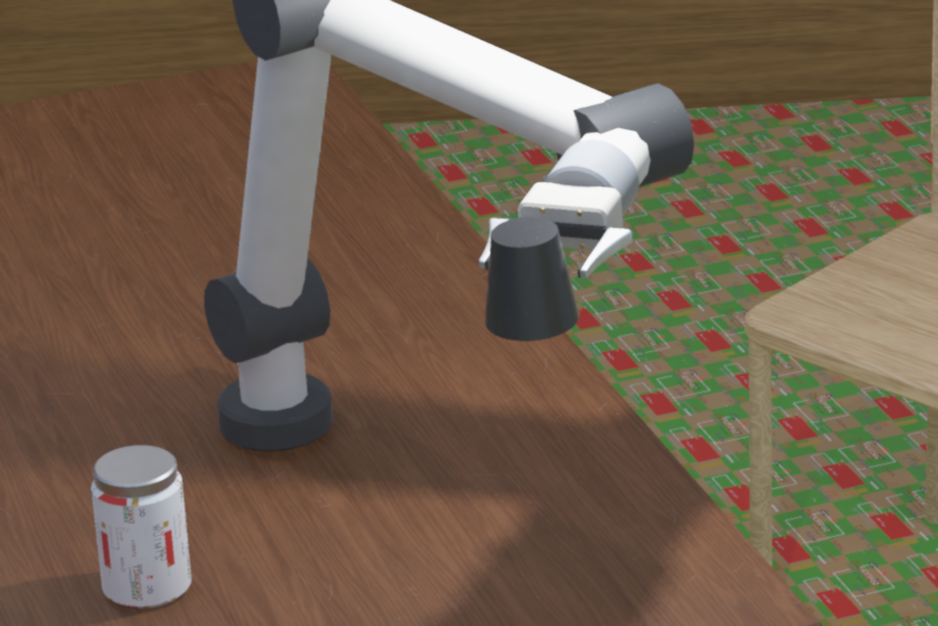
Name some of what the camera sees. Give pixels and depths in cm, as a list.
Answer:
- cup (529,282): 274.0 cm

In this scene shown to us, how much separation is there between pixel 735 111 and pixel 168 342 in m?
2.54

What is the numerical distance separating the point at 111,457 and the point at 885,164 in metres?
2.85

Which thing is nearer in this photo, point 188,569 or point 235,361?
point 188,569

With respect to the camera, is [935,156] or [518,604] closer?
[518,604]

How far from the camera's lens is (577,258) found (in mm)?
5338

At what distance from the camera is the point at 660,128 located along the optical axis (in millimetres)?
2958

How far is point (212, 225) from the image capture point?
3.73 meters

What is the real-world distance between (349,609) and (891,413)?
1.99 m

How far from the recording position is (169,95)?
13.405ft

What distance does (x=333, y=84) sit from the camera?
4.09m

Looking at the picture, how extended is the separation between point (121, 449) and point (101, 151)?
1.00 m

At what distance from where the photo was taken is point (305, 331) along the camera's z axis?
322.6 cm

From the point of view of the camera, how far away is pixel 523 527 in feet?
10.16

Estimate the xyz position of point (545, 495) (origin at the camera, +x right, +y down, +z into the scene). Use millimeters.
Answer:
(73, 174, 3149)

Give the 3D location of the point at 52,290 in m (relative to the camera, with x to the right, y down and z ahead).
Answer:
(-0.456, -0.024, 3.600)

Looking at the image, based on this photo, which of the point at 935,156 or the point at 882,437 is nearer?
the point at 935,156

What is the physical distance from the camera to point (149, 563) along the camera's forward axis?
2.97 meters
